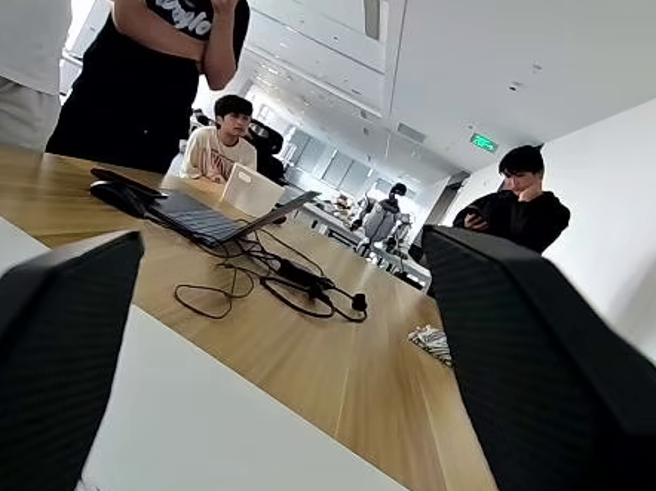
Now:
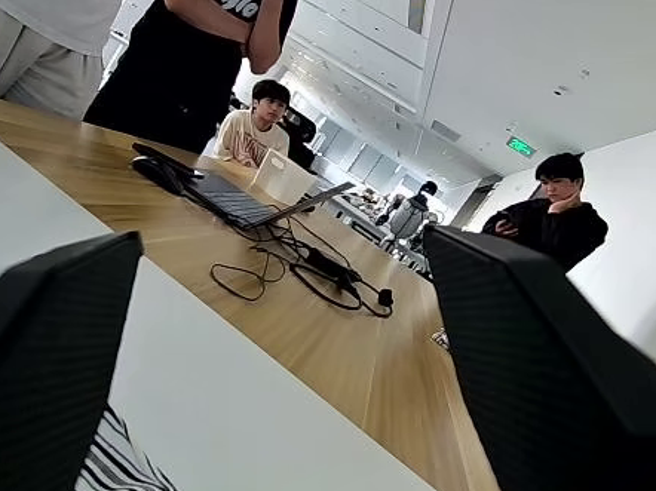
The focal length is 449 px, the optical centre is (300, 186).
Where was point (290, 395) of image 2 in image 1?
[257, 411]
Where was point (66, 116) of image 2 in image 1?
[24, 148]
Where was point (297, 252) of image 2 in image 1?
[267, 265]
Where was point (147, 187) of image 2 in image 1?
[108, 213]
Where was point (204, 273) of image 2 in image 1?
[167, 296]
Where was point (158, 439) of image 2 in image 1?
[111, 472]
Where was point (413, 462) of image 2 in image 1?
[389, 465]
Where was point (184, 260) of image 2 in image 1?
[146, 284]
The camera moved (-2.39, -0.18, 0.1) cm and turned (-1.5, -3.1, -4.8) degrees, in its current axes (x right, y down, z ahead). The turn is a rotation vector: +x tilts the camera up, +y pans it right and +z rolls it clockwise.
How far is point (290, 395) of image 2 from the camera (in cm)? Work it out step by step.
Same point in image 1: (257, 411)
Lens distortion: small
With the camera's turn undone = (257, 411) rotated by (1.5, 3.1, 4.8) degrees = (264, 392)
Parallax in x = 264 - 290 = -26 px
Pixels from centre = 264 - 300 = -36 px
Depth = (focal length * move right - pixels from centre * move ahead) / parallax = (449 * (-2.39) - (-36) * 0.1) / (-26) = (-1073.11 - (-3.6)) / (-26) = -1069.51 / (-26) = 41.1 cm
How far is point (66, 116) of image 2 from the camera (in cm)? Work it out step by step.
Same point in image 1: (24, 148)
Lens distortion: small
With the camera's turn undone = (24, 148) rotated by (1.5, 3.1, 4.8) degrees = (60, 116)
Parallax in x = 60 - 66 = -6 px, too small to triangulate
Estimated depth ≈ 89.7 cm
